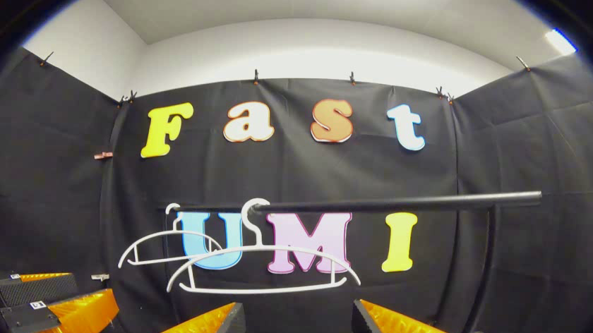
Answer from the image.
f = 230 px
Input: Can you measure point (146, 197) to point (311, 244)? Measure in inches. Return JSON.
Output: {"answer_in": 32.2}
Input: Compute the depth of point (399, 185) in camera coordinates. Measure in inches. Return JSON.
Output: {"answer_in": 39.0}
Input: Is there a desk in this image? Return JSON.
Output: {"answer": false}
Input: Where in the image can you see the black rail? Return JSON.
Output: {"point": [399, 203]}
